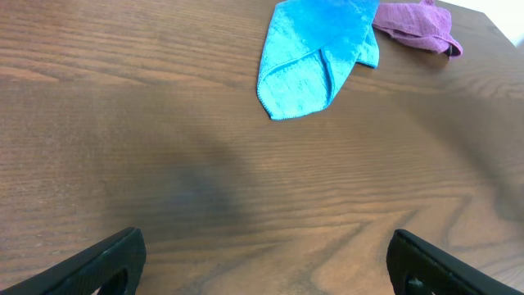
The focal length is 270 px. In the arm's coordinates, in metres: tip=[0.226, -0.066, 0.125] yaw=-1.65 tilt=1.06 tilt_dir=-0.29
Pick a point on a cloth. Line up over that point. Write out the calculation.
Cloth: pixel (321, 36)
Where the gripper would land: (200, 280)
Error right in the picture ≈ 0.138 m
Error up in the picture ≈ 0.345 m
Picture right, in the arm's axes = (cos(yaw), sin(yaw)) = (cos(-1.65), sin(-1.65)) = (-0.079, -0.997)
Picture up, in the arm's axes = (-sin(yaw), cos(yaw)) = (0.997, -0.079)
Move = error right · picture right + error up · picture up = 0.138 · (-0.079, -0.997) + 0.345 · (0.997, -0.079) = (0.333, -0.165) m
New position = tip + move = (0.226, -0.066) + (0.333, -0.165) = (0.559, -0.231) m
Length of the move = √(0.333² + (-0.165)²) = 0.372 m
Lined up before the move (within 0.02 m)? 0.372 ≥ 0.02, so no
